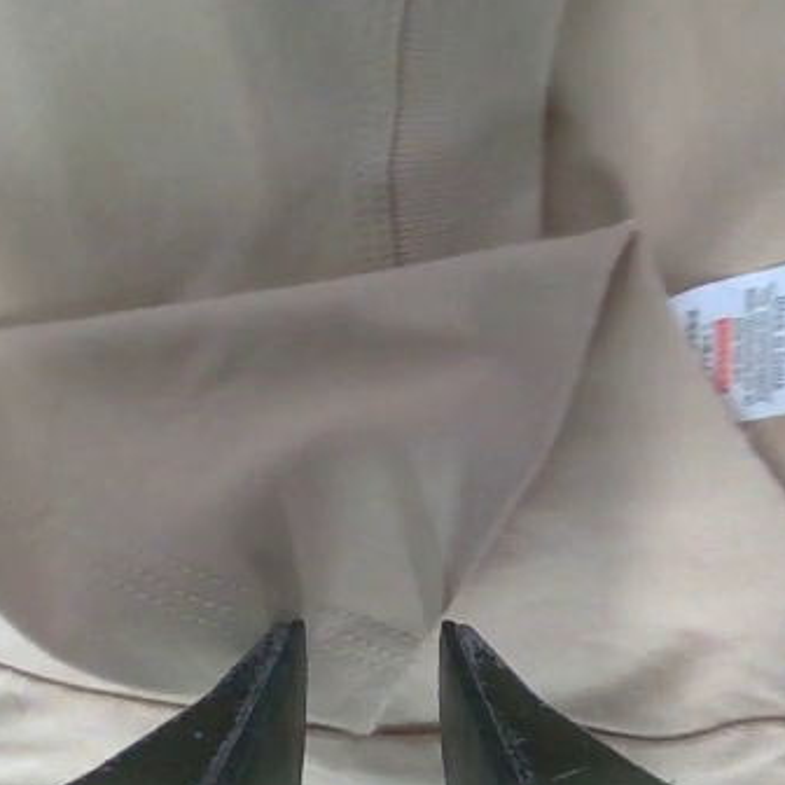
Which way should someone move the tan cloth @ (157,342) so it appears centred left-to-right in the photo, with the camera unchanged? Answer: Right
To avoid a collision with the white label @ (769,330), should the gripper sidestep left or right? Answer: Left
